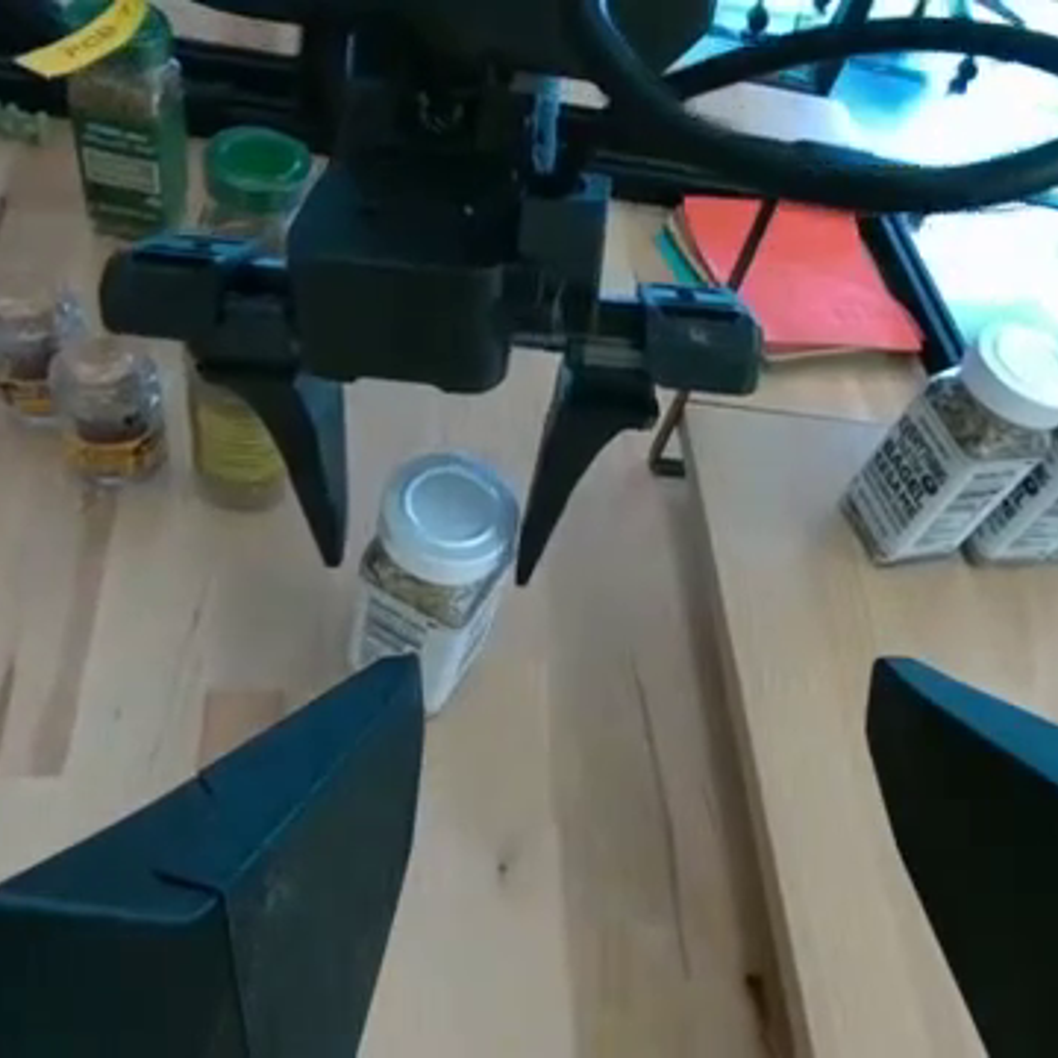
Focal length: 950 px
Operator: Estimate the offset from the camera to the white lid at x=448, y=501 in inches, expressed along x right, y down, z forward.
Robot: (-1.4, -0.5, 12.0)
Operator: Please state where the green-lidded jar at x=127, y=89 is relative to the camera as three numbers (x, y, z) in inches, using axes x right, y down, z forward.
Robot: (-7.8, -8.1, 17.0)
